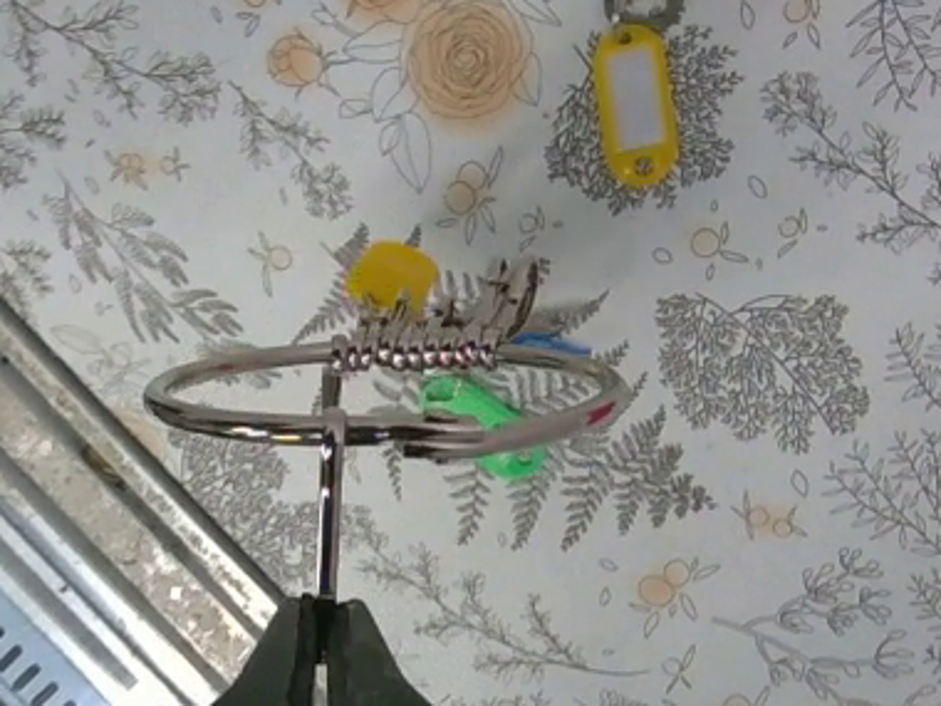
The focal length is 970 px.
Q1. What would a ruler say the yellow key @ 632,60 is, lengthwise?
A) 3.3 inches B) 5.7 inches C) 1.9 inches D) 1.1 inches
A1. C

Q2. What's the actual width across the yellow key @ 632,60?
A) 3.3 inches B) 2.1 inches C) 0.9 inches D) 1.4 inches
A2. C

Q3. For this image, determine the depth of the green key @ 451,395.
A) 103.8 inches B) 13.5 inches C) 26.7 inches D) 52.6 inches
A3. B

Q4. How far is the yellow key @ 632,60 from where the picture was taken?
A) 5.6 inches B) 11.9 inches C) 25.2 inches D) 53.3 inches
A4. B

